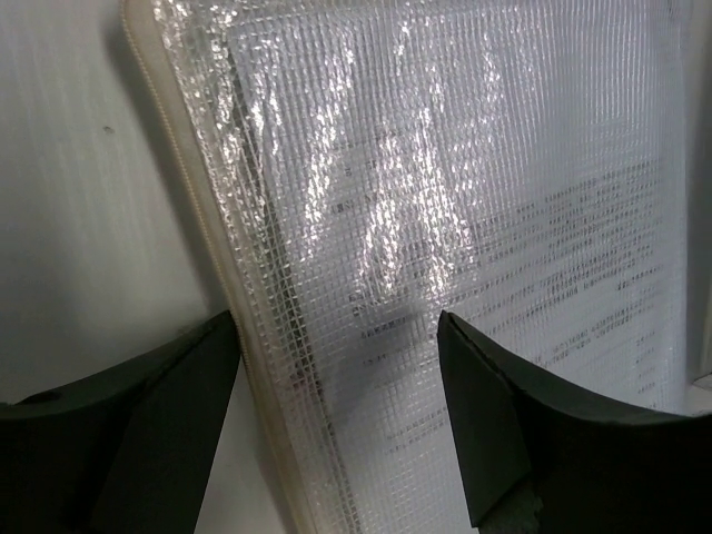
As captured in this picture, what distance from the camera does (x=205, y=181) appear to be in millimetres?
139

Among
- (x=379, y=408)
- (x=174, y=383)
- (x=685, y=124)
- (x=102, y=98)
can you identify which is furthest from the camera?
(x=685, y=124)

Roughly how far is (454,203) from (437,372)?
0.241 feet

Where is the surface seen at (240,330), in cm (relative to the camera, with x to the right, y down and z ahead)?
(-4.0, 2.0, 15.0)

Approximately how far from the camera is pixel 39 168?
0.12 metres

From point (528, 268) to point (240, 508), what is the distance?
0.16m

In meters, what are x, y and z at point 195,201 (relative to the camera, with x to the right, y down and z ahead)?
(-0.052, -0.023, 0.139)

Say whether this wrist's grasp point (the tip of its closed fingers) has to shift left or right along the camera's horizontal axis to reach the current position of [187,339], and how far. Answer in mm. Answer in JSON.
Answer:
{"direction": "left", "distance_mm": 38}

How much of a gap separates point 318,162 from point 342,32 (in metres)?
0.04

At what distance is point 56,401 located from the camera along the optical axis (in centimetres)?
7.3

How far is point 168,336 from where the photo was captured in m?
0.14

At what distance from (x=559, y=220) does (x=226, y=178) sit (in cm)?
15.3

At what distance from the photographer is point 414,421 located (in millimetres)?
191

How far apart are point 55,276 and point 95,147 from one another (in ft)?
0.13

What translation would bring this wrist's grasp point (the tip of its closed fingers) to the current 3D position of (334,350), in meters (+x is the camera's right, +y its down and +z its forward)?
(-0.002, 0.013, 0.019)

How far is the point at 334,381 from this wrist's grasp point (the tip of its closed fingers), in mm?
33

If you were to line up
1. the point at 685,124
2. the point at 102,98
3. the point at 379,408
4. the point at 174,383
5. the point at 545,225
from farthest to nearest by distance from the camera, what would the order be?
1. the point at 685,124
2. the point at 545,225
3. the point at 379,408
4. the point at 102,98
5. the point at 174,383

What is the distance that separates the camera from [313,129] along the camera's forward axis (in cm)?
15.0

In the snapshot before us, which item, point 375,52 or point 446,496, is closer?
point 375,52

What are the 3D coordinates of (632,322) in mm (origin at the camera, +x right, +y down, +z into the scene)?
(156, 27, 244)

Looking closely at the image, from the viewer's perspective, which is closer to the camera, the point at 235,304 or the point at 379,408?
the point at 235,304

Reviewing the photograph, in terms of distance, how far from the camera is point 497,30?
0.569 feet

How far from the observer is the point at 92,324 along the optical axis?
13.3cm

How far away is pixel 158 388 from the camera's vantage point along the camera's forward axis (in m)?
0.09

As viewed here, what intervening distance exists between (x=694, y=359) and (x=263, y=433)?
279 mm

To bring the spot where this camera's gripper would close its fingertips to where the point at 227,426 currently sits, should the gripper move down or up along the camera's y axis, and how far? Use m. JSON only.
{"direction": "down", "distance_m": 0.039}
